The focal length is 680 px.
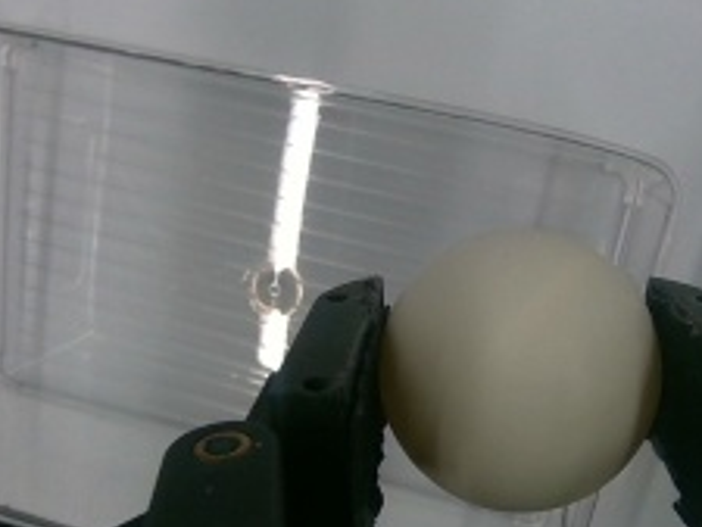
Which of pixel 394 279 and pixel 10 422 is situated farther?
pixel 10 422

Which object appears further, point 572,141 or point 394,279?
point 394,279

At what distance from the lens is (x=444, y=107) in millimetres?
244

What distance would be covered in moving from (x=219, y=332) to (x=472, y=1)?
0.163 metres

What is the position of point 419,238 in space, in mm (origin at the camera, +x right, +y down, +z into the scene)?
(27, -9, 256)

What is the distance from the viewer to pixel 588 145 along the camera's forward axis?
0.231 metres

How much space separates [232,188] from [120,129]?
0.167 ft

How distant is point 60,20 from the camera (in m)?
0.283

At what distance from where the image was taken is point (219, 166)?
27.4cm

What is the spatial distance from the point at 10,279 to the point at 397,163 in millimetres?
179

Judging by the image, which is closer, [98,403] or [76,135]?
[76,135]

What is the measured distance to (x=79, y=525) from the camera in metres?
0.333

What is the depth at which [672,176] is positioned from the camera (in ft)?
0.734

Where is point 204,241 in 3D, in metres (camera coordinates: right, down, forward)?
(-0.057, -0.009, 0.283)

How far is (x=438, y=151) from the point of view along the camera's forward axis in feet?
0.813

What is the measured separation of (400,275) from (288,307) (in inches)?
1.91

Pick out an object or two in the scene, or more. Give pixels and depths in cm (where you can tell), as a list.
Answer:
- cream-white ball [519, 372]: 6.9 cm
- clear bin [76, 229]

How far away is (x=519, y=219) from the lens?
24.3cm
